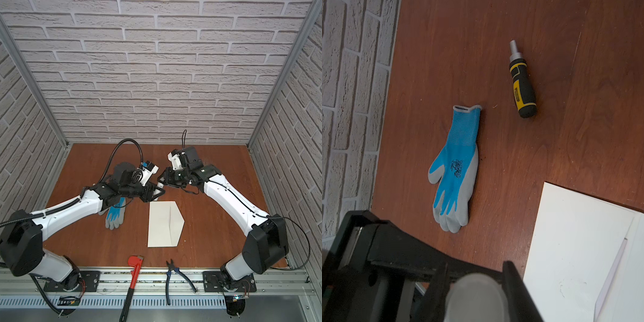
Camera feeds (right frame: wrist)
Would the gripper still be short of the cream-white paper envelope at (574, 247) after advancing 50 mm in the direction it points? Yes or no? yes
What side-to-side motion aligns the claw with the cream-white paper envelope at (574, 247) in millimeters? 129 mm right
